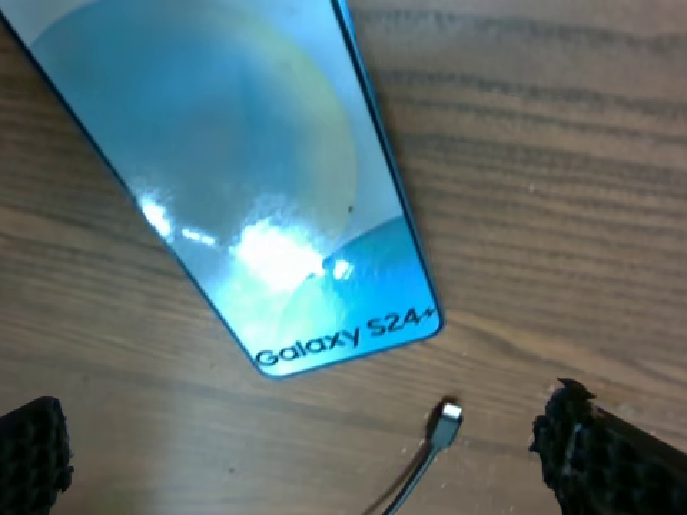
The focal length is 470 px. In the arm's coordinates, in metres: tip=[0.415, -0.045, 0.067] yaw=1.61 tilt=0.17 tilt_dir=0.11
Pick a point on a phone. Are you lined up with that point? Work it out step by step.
Phone: at (212, 87)
Where the gripper would land: (287, 248)
Error right in the picture ≈ -0.019 m
Error up in the picture ≈ 0.050 m
Picture right, in the arm's axes = (cos(yaw), sin(yaw)) = (cos(1.61), sin(1.61)) = (-0.039, 0.999)
Picture up, in the arm's axes = (-sin(yaw), cos(yaw)) = (-0.999, -0.039)
Move = error right · picture right + error up · picture up = -0.019 · (-0.039, 0.999) + 0.050 · (-0.999, -0.039) = (-0.049, -0.021) m
Target = tip + move = (0.415, -0.045) + (-0.049, -0.021) = (0.366, -0.066) m
Distance to move = √((-0.049)² + (-0.021)²) = 0.053 m
Lined up (within 0.02 m)? 0.053 ≥ 0.02, so no
